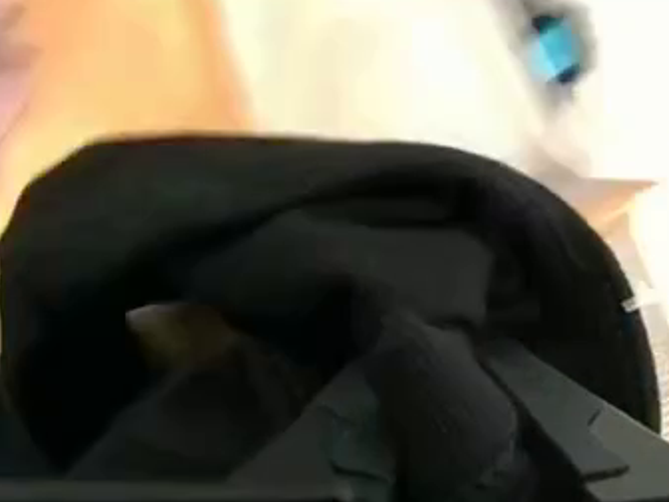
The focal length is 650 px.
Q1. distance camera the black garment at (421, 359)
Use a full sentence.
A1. The distance from the camera to the black garment at (421, 359) is 2.9 inches.

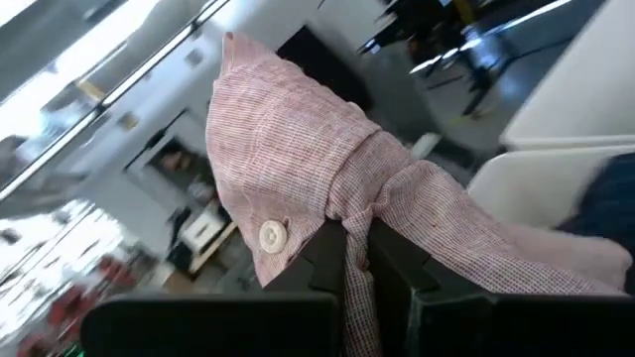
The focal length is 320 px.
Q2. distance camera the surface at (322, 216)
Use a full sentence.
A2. The distance from the camera to the surface at (322, 216) is 3.8 inches.

